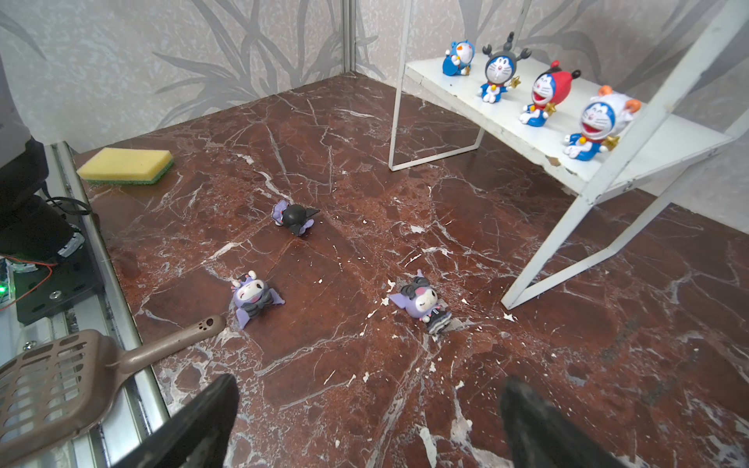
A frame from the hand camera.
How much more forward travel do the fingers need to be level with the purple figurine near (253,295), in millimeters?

164 mm.

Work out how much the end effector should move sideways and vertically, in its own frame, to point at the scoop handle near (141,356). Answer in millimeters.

Left 215 mm, down 127 mm.

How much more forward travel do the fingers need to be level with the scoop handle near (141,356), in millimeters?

121 mm.

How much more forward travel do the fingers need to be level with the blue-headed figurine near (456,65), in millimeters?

317 mm.

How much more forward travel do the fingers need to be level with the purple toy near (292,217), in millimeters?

272 mm.

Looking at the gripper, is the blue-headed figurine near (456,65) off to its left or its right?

Right.

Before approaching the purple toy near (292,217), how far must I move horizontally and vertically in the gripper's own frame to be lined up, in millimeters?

Left 94 mm, down 53 mm.

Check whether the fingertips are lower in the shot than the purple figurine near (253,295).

Yes.

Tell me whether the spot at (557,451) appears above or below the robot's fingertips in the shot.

Below.

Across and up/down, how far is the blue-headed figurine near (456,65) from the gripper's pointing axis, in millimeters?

Right 118 mm, up 117 mm.

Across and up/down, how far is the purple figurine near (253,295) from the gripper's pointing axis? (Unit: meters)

Left 0.115 m, down 0.091 m.

